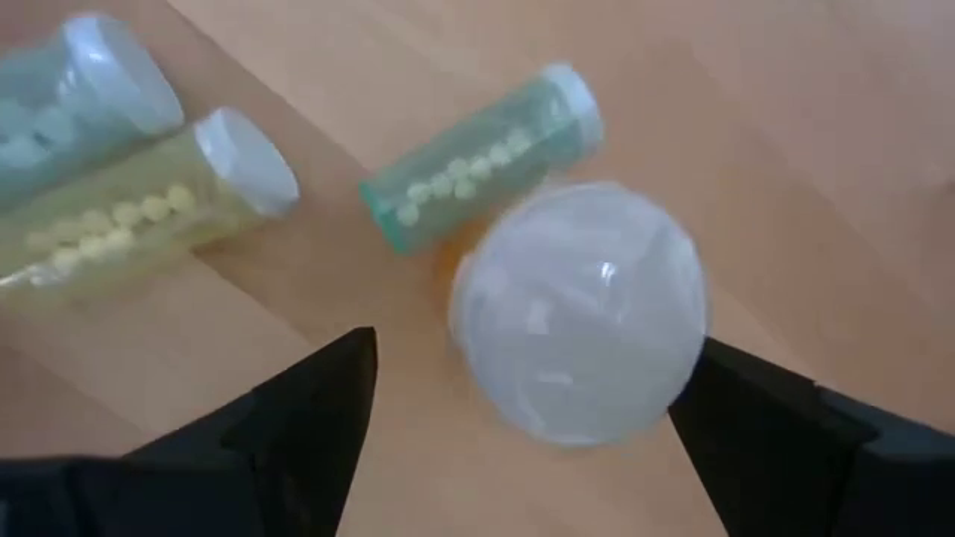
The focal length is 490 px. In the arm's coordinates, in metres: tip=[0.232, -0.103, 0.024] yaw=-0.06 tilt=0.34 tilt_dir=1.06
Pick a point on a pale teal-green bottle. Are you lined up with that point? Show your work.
Pale teal-green bottle: pixel (478, 157)
Spot straight below the gripper: (522, 351)
Gap right in the picture ≈ -0.007 m
Gap up in the picture ≈ 0.048 m
Picture right, in the arm's axes = (cos(yaw), sin(yaw)) = (cos(-0.06), sin(-0.06)) = (0.998, -0.060)
Picture up, in the arm's axes = (-sin(yaw), cos(yaw)) = (0.060, 0.998)
Move = gap right * picture right + gap up * picture up = -0.007 * (0.998, -0.060) + 0.048 * (0.060, 0.998) = (-0.004, 0.048) m
New position = tip + move = (0.232, -0.103) + (-0.004, 0.048) = (0.228, -0.055) m
Length of the move = sqrt((-0.004)^2 + 0.048^2) = 0.048 m
Lined up (within 0.02 m)? 0.048 >= 0.02, so no
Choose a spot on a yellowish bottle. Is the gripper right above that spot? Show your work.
Yellowish bottle: pixel (135, 224)
Spot straight below the gripper: (522, 351)
Gap right in the picture ≈ -0.088 m
Gap up in the picture ≈ 0.029 m
Picture right, in the arm's axes = (cos(yaw), sin(yaw)) = (cos(-0.06), sin(-0.06)) = (0.998, -0.060)
Picture up, in the arm's axes = (-sin(yaw), cos(yaw)) = (0.060, 0.998)
Move = gap right * picture right + gap up * picture up = -0.088 * (0.998, -0.060) + 0.029 * (0.060, 0.998) = (-0.086, 0.034) m
New position = tip + move = (0.232, -0.103) + (-0.086, 0.034) = (0.146, -0.069) m
Length of the move = sqrt((-0.086)^2 + 0.034^2) = 0.092 m
Lined up (within 0.02 m)? 0.092 >= 0.02, so no
